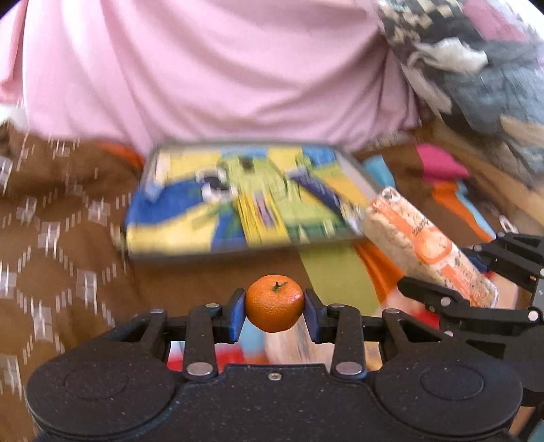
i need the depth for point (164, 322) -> 9.1 cm.
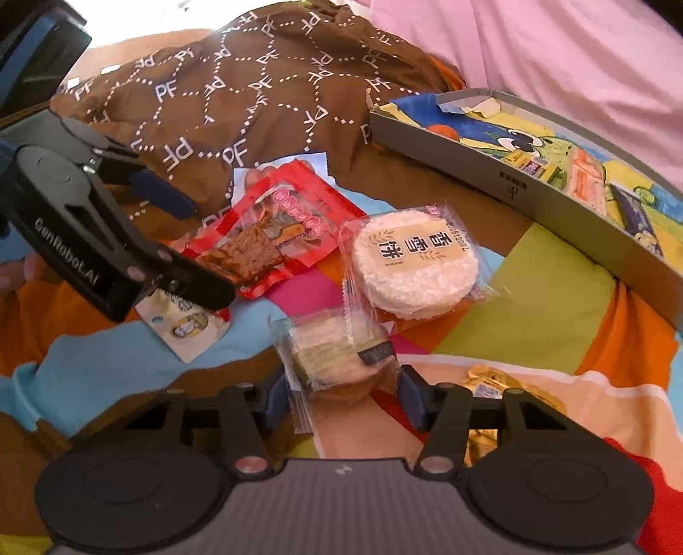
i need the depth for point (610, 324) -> 14.3 cm.
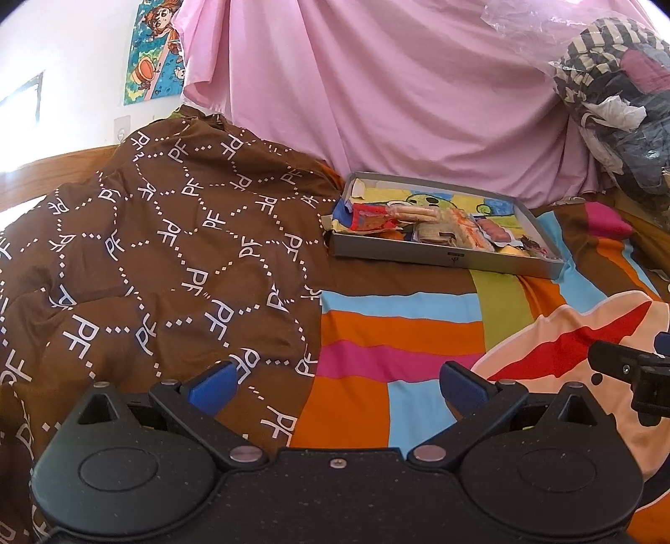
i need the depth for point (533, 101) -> 50.5 cm.
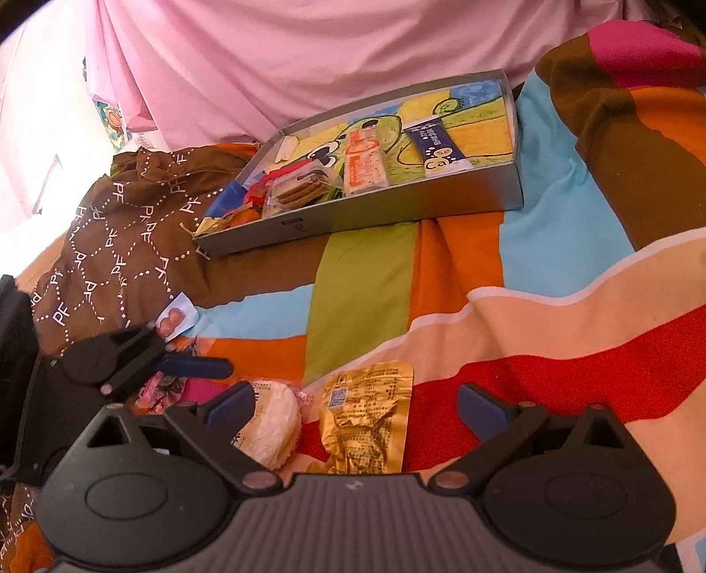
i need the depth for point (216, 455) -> 6.3 cm.
